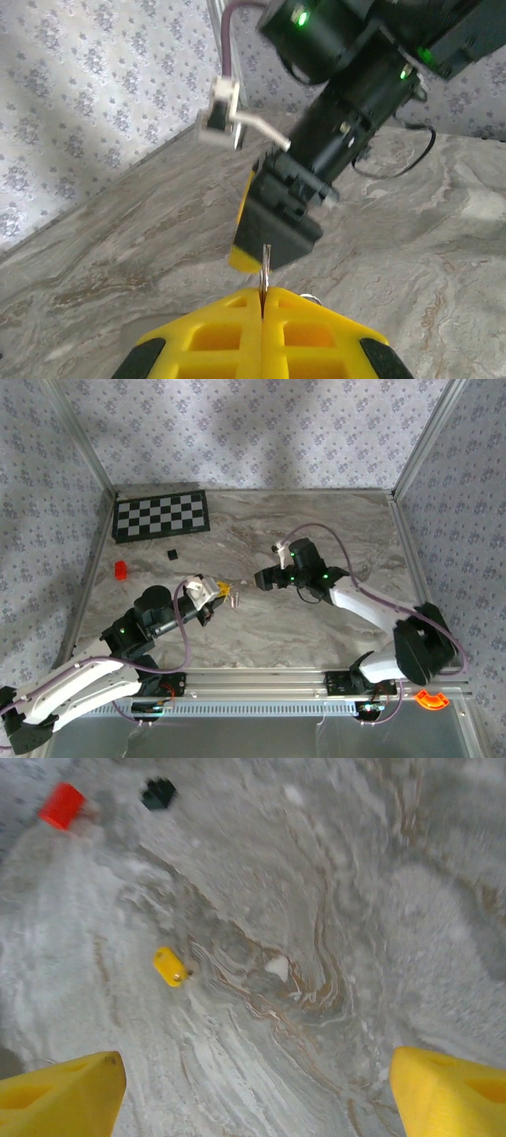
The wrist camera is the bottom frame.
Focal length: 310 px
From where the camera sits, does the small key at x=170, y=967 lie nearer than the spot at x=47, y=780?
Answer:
yes
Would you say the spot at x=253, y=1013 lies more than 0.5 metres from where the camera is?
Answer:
no
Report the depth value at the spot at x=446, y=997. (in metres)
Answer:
0.196 metres
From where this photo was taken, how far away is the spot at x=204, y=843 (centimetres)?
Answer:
33.1 centimetres
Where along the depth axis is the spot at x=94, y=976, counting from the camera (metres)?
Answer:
0.328 metres
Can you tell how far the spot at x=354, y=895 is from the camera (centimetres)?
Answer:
24.4 centimetres
